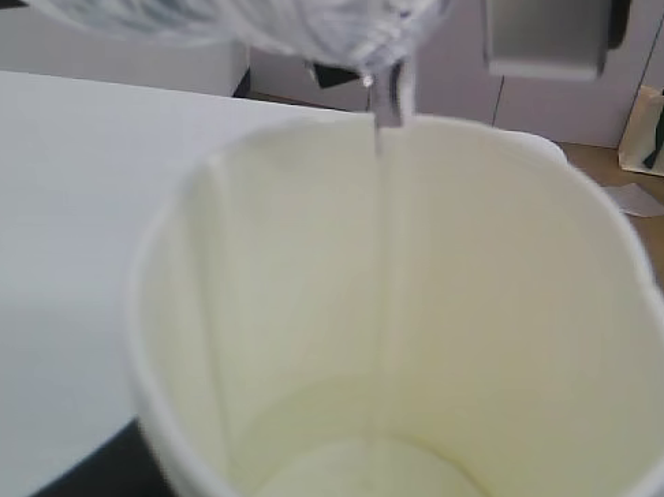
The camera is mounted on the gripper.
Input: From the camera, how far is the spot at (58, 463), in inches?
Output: About 9.5 in
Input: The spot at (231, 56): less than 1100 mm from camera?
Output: Nope
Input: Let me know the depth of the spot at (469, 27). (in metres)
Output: About 1.908 m
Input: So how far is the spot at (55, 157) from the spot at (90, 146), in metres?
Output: About 0.023 m
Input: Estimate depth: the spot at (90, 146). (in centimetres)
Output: About 42.5 cm
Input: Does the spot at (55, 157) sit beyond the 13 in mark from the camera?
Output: Yep
